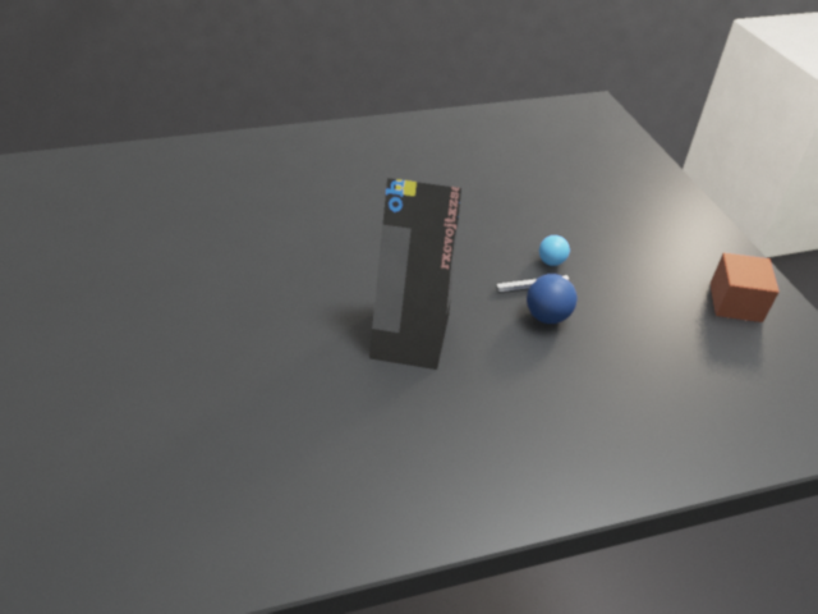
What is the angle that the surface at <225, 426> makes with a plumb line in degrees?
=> Roughly 90 degrees.
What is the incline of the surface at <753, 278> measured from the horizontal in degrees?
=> Roughly 0 degrees.
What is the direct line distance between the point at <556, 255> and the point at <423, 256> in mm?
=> Roughly 154 mm.
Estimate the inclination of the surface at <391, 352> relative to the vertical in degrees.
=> Roughly 26 degrees.
